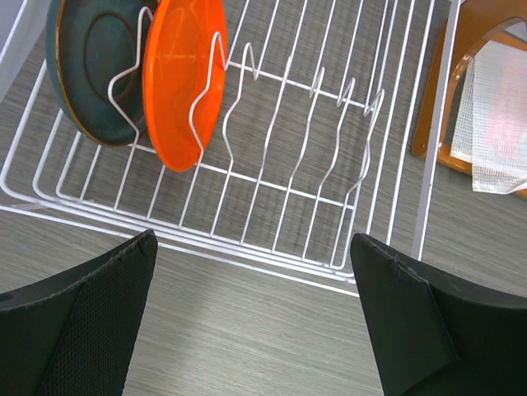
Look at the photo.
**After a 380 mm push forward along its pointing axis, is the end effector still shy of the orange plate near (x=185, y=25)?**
no

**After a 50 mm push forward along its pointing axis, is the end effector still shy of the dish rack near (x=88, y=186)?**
yes

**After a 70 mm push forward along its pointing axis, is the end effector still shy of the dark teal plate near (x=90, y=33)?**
yes

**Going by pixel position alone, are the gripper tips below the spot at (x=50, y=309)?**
No.

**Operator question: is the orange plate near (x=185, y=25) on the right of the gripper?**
no

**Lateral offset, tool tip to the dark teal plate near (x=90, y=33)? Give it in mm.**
I'd say 119 mm left.

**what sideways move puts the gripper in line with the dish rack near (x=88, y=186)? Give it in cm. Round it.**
16 cm left or so.

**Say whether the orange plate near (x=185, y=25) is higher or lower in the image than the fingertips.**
In the image, the orange plate near (x=185, y=25) appears higher than the fingertips.

